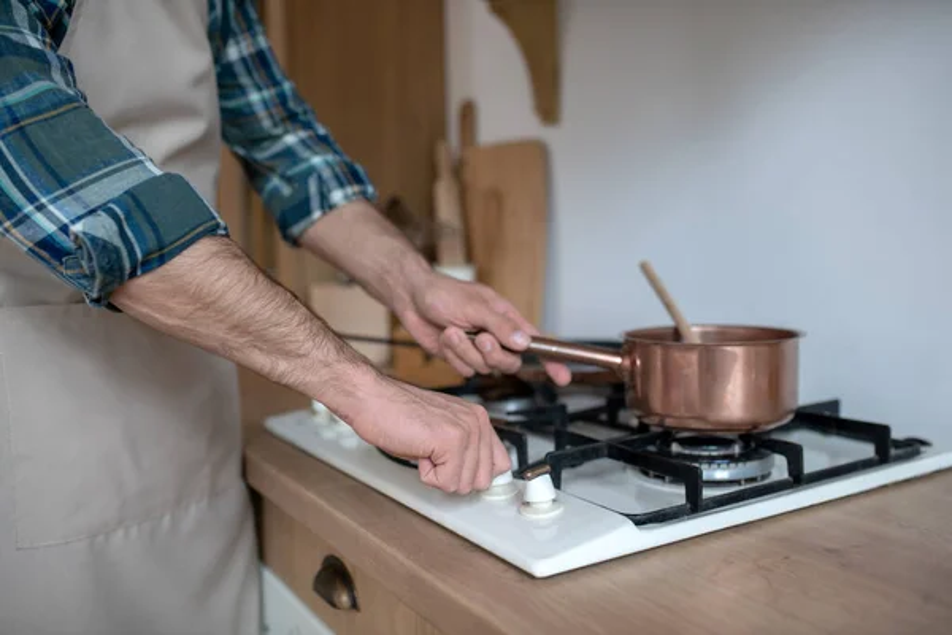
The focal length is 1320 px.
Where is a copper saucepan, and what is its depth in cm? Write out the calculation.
Position in the image: (698, 375)
Edges: (527, 350), (797, 384)
Span in the image = sqrt((797 - 527)**2 + (384 - 350)**2) = 272 px
Physical span ~ 22.3 cm
Distance from the camera = focal length * physical span / span in the image = 1320 * 22.3 / 272 = 108.2 cm
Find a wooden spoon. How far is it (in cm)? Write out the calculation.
Position in the image: (670, 304)
Edges: (641, 261), (695, 343)
Span in the image = sqrt((695 - 641)**2 + (343 - 261)**2) = 98 px
Physical span ~ 8.9 cm
Distance from the camera = focal length * physical span / span in the image = 1320 * 8.9 / 98 = 119.9 cm
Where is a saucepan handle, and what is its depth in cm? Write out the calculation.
Position in the image: (538, 350)
Edges: (338, 334), (624, 359)
Span in the image = sqrt((624 - 338)**2 + (359 - 334)**2) = 287 px
Physical span ~ 24.9 cm
Distance from the camera = focal length * physical span / span in the image = 1320 * 24.9 / 287 = 114.5 cm
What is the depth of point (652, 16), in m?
1.519
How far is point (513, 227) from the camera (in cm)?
177.8
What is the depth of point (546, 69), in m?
1.687
